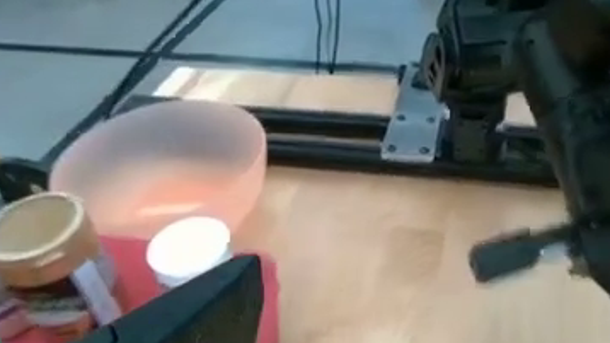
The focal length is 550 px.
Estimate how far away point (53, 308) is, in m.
0.328
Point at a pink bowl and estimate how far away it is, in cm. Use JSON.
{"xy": [166, 164], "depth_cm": 51.5}
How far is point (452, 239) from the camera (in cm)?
45.7
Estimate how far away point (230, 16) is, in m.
2.929
